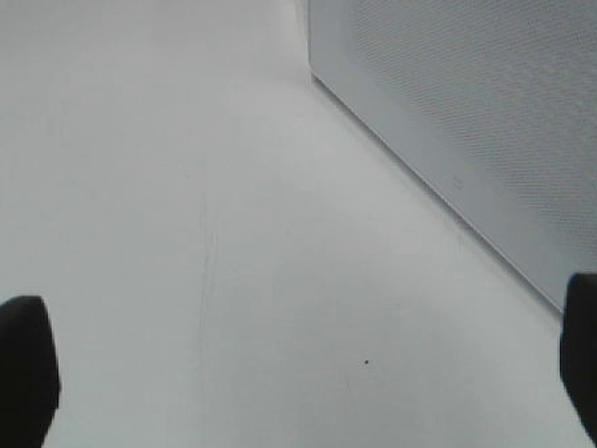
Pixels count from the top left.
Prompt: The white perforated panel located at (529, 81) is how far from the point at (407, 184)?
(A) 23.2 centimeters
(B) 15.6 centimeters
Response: B

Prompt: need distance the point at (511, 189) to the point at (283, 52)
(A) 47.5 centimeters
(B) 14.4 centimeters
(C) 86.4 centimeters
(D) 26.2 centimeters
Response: D

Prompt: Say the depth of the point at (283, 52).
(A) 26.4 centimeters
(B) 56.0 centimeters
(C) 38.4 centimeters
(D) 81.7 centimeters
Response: B

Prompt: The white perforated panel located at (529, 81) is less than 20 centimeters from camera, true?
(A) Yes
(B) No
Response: B

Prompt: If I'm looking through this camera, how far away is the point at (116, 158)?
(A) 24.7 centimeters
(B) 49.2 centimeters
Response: B

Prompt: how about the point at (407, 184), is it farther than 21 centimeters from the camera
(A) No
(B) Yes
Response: B

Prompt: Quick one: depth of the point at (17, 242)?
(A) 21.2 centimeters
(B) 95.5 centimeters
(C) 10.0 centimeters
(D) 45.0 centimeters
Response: D

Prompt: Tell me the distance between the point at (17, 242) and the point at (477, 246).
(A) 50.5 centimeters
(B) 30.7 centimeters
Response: B

